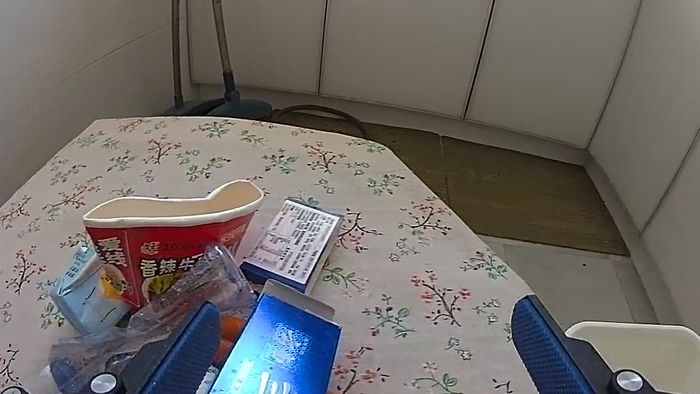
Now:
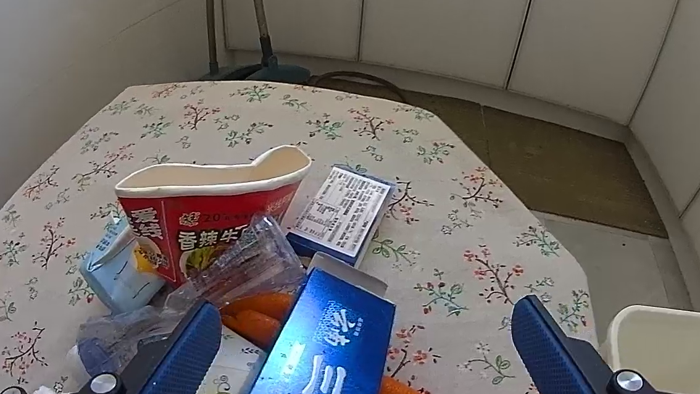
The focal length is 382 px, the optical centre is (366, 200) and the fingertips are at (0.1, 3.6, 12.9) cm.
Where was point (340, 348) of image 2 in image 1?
[286, 365]
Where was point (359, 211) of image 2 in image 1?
[309, 241]
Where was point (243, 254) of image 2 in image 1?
[197, 280]
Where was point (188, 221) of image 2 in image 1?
[149, 250]
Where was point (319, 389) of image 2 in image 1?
out of view
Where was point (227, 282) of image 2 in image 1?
[183, 305]
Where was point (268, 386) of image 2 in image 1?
out of view
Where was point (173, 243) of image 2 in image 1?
[136, 270]
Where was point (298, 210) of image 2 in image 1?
[253, 241]
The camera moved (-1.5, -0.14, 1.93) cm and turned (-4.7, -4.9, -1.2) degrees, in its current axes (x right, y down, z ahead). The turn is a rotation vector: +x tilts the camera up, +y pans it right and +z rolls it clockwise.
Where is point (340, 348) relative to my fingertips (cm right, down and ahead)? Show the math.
Match in image 1: (286, 365)
Lens distortion: too large to triangulate
Estimated depth ~ 17.8 cm
Right of the camera ~ -1.3 cm
Down from the camera ~ 7.3 cm
Offset = (right, down, depth) - fingertips = (-1.3, 7.3, 17.8) - (0.1, 3.6, 12.9) = (-1.4, 3.7, 4.9) cm
Between the fingers? no
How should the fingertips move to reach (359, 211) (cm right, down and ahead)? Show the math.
Match in image 1: (309, 241)
Lens distortion: small
Without the rotation = (309, 241) rotated by (4.7, 4.9, 1.2) degrees = (342, 208)
Parallax in x = 342 - 359 = -17 px
Pixels from centre = 342 - 366 = -24 px
Depth = (focal length * move right - pixels from centre * move ahead) / parallax = (382 * (-1.5) - (-24) * 1.93) / (-17) = (-573 - (-46.32)) / (-17) = -526.68 / (-17) = 31.0 cm
Right of the camera = (x - centre x) * depth / focal length = (359 - 366) * 31.0 / 382 = -0.6 cm
Down from the camera = (y - centre y) * depth / focal length = (211 - 200) * 31.0 / 382 = 0.9 cm
Offset = (right, down, depth) - fingertips = (-0.6, 0.9, 31.0) - (0.1, 3.6, 12.9) = (-0.7, -2.7, 18.1) cm
Between the fingers? no
